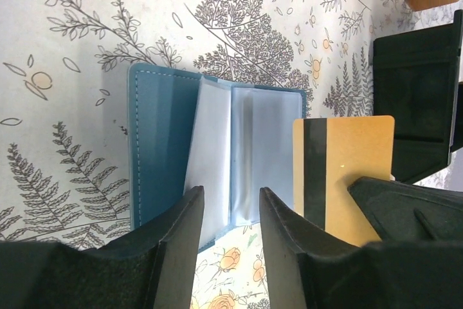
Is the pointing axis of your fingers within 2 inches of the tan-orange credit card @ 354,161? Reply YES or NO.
NO

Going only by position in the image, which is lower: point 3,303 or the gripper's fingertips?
point 3,303

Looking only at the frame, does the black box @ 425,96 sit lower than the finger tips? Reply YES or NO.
NO

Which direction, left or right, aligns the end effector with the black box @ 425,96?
right

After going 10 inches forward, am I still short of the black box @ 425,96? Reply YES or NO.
NO

